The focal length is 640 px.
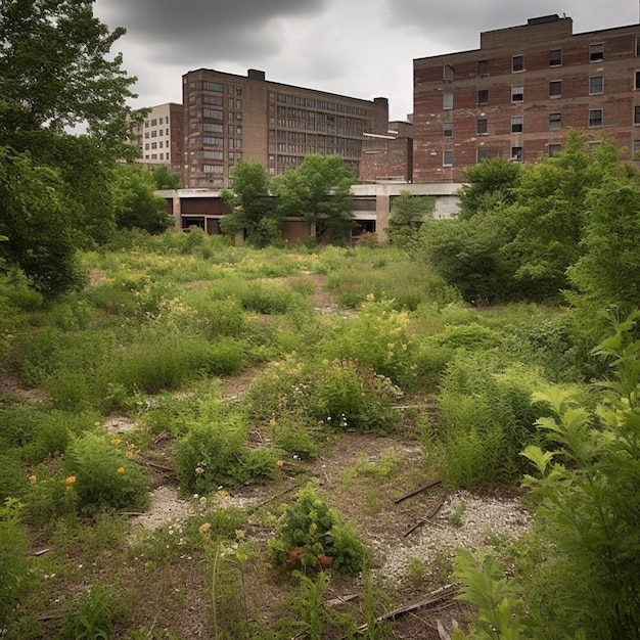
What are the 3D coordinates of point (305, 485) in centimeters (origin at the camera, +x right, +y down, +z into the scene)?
(-19, 215, 834)

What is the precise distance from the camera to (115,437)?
31.1ft

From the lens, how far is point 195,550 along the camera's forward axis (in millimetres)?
6695

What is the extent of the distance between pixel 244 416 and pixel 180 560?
145 inches

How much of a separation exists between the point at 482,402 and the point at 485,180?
25.4 m

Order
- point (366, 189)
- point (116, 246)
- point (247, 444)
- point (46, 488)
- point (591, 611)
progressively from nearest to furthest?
1. point (591, 611)
2. point (46, 488)
3. point (247, 444)
4. point (116, 246)
5. point (366, 189)

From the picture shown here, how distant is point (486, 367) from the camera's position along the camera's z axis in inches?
420

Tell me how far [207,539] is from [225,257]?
2988 cm

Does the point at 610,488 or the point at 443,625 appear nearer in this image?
the point at 610,488

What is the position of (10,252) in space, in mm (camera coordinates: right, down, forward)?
(-7474, -1643, 15461)

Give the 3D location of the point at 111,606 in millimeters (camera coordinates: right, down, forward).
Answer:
(-1842, 2539, 5664)

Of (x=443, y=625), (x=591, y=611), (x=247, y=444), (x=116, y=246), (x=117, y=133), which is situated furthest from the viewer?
(x=116, y=246)

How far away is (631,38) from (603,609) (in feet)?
177

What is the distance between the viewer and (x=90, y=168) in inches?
669

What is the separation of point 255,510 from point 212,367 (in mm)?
6306

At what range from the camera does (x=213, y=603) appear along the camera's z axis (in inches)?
219

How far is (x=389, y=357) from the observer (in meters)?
12.0

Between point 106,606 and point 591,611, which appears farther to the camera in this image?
point 106,606

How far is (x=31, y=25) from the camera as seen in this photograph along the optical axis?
629 inches

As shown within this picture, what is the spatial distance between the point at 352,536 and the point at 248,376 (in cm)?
716

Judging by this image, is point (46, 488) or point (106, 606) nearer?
point (106, 606)

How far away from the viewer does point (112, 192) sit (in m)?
18.5

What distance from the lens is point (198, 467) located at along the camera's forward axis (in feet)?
26.8
